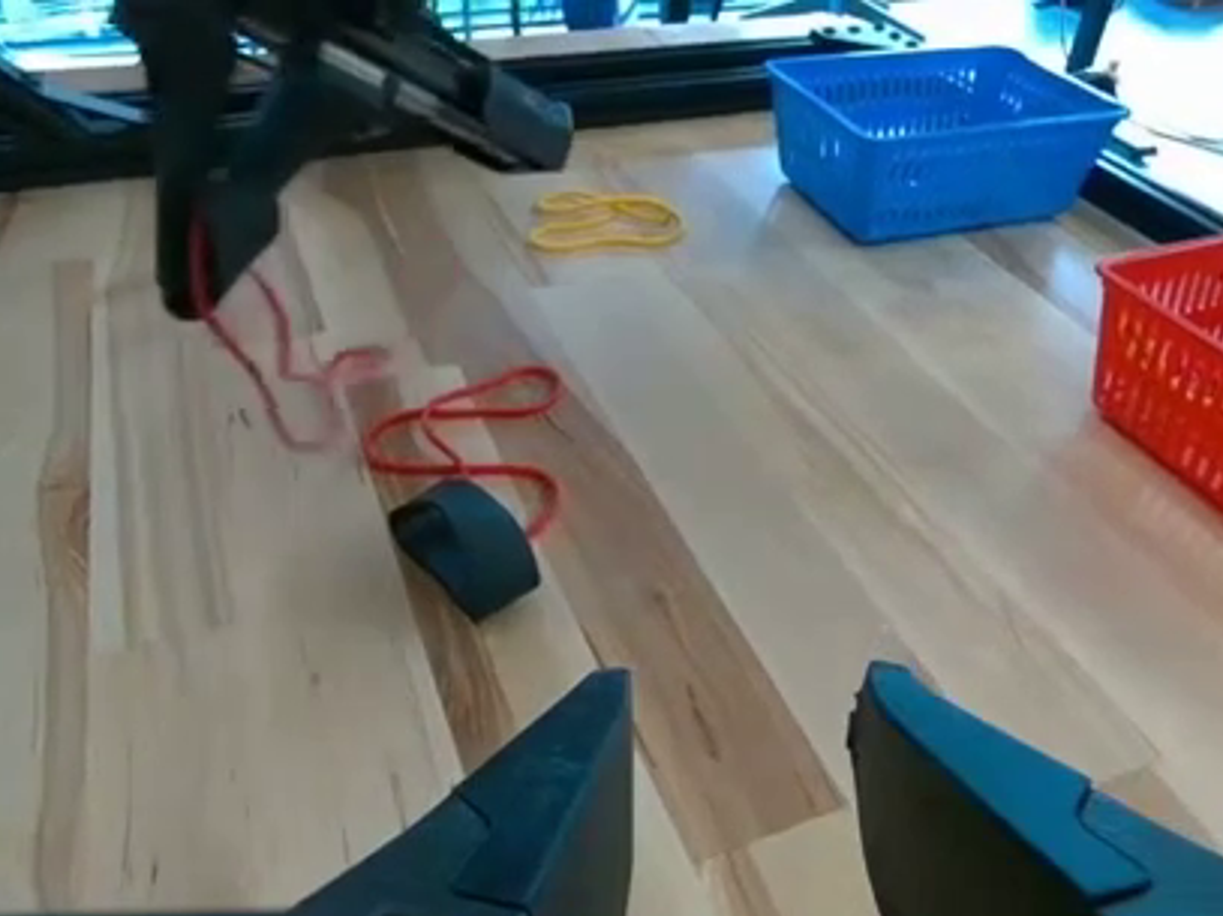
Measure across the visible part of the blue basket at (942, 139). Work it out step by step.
True size ≈ 15.9 cm
Edge pixels: (783, 155), (1109, 127)
Apparent size = √((1109 − 783)² + (155 − 127)²) = 327 px
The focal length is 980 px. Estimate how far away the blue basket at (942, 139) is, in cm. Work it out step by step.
Depth = focal length × true size ÷ apparent size = 980 × 15.9 ÷ 327 = 47.7 cm
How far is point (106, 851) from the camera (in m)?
0.226
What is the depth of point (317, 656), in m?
0.273
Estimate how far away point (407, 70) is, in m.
0.281
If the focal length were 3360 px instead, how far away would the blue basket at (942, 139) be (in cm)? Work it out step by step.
Depth = focal length × true size ÷ apparent size = 3360 × 15.9 ÷ 327 = 163.4 cm
